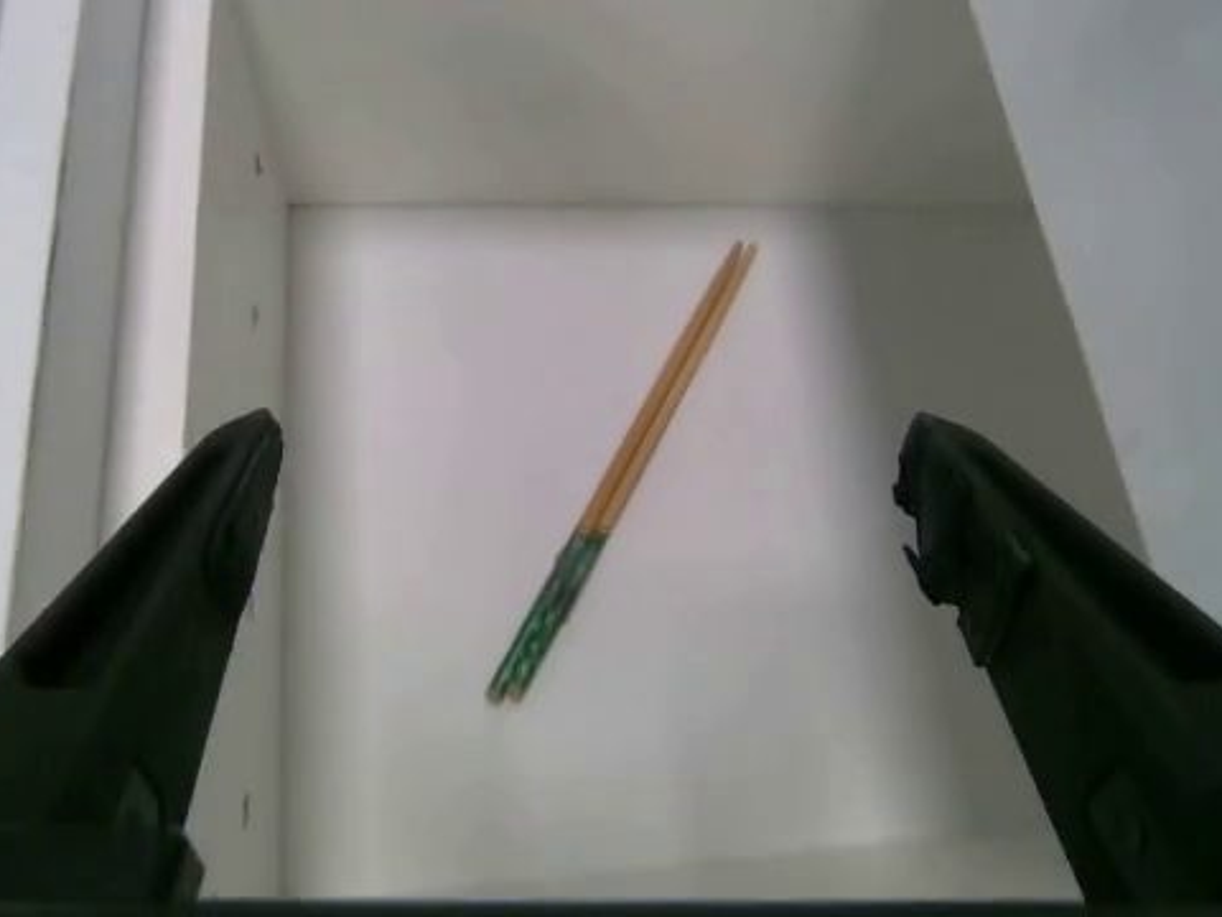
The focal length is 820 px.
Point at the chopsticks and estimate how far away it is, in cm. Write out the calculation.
Pixel: (637, 472)
Opposite edges: (500, 703), (747, 246)
Size in pixels = √((747 - 500)² + (703 - 246)²) = 519 px
Real size ≈ 23.6 cm
Distance = focal length · real size / size in pixels = 820 · 23.6 / 519 = 37.3 cm
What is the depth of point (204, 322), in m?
0.22
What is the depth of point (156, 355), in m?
0.20
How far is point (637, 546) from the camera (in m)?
0.34
